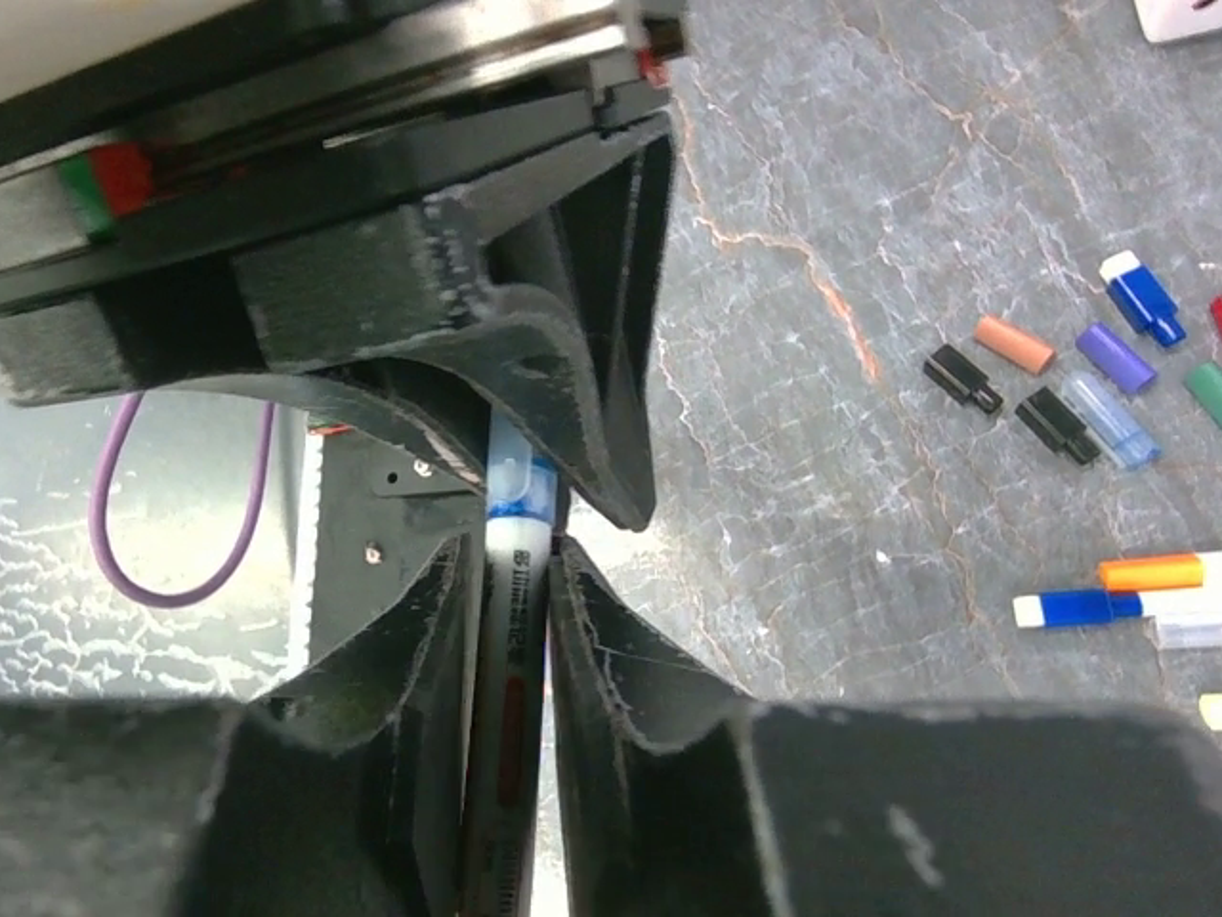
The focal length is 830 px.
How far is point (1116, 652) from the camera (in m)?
0.31
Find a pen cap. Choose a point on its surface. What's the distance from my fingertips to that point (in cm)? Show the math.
Where the fingertips would meet: pixel (510, 554), depth ~ 15.0 cm
Pen cap: pixel (1087, 396), depth ~ 32.8 cm
Ahead = object depth - fingertip depth = 32.8 - 15.0 = 17.8 cm
Right of the fingertips ~ 22.9 cm
Down from the fingertips ~ -4.3 cm
Total distance = sqrt(ahead**2 + right**2 + down**2) = sqrt(17.8**2 + 22.9**2 + (-4.3)**2) = 29.3 cm
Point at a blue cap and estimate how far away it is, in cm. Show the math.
Pixel: (1138, 295)
Edge pixels: (1110, 256), (1174, 344)
Span in pixels = sqrt((1174 - 1110)**2 + (344 - 256)**2) = 109 px
Real span ~ 4.3 cm
Distance from the camera = focal length * real span / span in pixels = 830 * 4.3 / 109 = 32.7 cm
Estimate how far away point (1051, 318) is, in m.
0.35
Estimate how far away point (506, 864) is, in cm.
11.5
